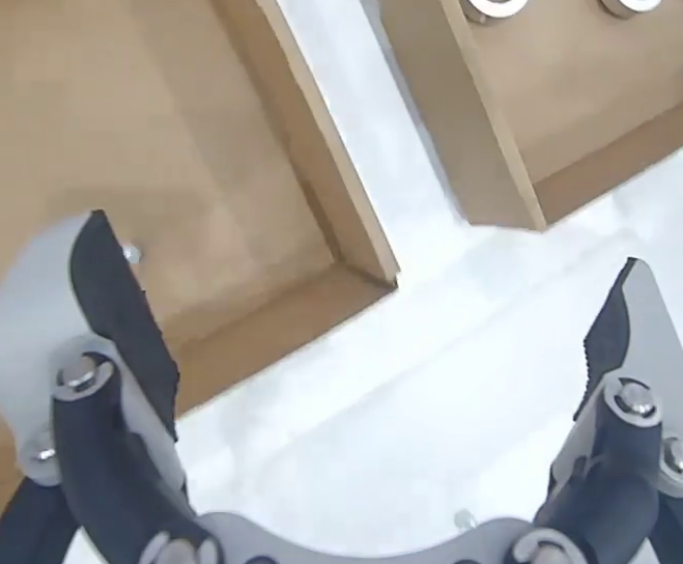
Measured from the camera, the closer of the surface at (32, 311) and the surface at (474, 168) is the surface at (32, 311).
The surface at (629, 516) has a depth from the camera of 7.0 cm.
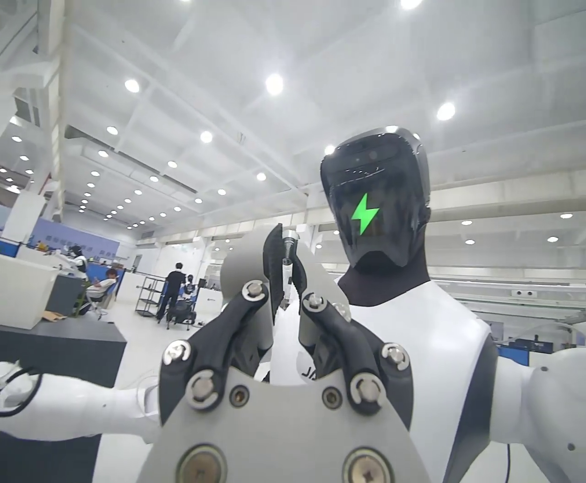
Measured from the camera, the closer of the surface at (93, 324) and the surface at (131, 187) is the surface at (93, 324).
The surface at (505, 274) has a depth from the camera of 470.6 cm.
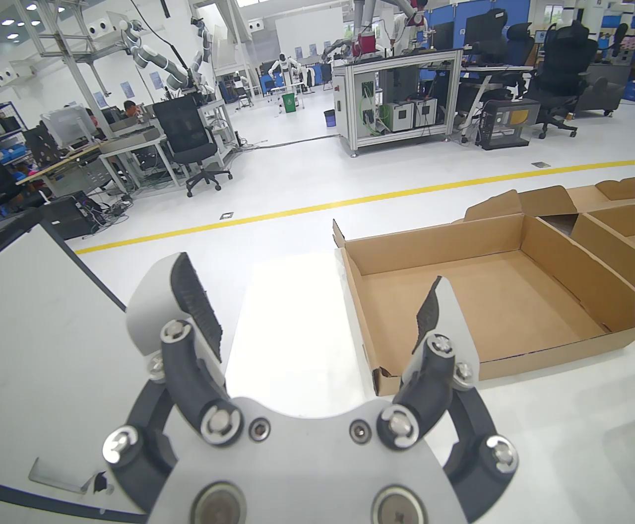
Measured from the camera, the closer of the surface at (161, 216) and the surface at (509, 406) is the surface at (509, 406).
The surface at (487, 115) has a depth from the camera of 237.0 cm.
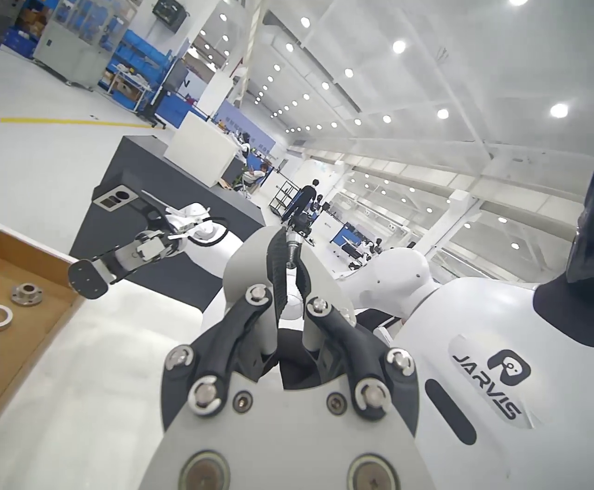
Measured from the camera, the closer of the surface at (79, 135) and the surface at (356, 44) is the surface at (79, 135).
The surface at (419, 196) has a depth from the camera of 604.7 cm.
